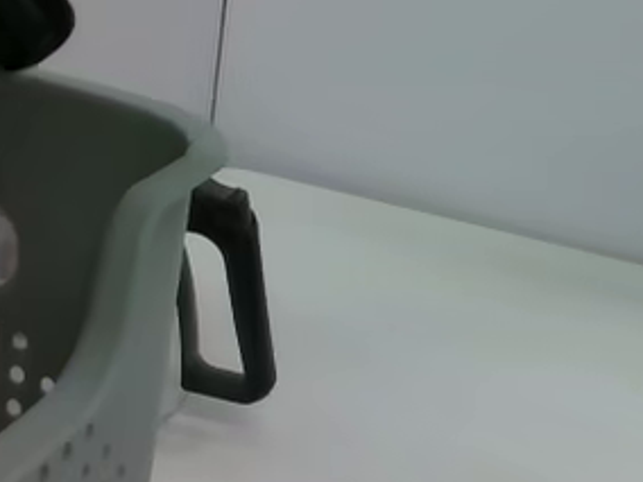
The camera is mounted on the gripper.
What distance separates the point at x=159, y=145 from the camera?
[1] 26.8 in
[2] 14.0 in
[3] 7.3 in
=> [2] 14.0 in
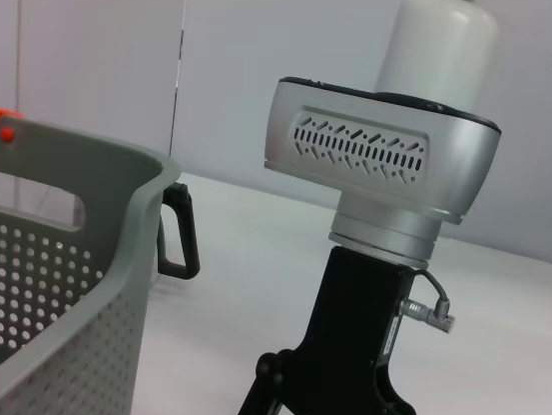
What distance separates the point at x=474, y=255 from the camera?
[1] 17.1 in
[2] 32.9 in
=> [2] 32.9 in
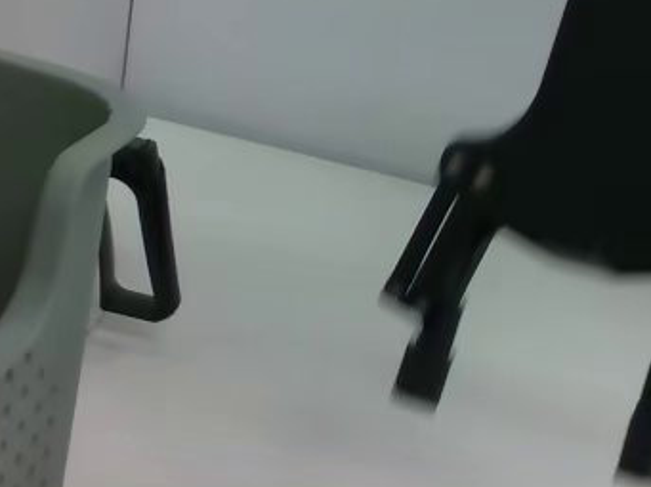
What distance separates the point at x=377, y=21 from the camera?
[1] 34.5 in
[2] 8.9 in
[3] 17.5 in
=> [1] 34.5 in
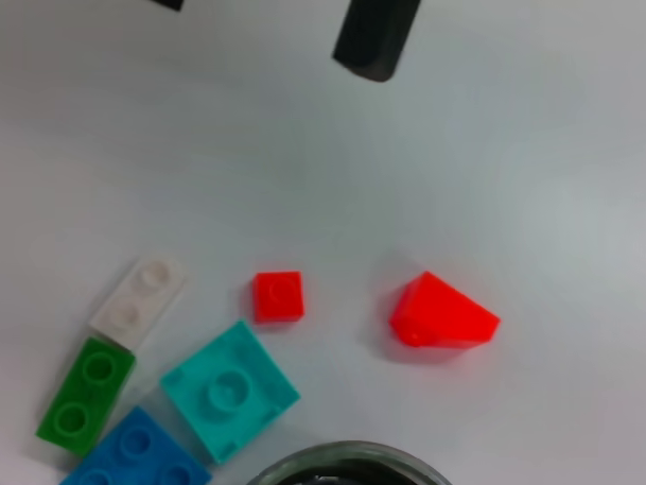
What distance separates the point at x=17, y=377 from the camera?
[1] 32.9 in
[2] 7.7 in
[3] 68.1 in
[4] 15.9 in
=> [2] 7.7 in
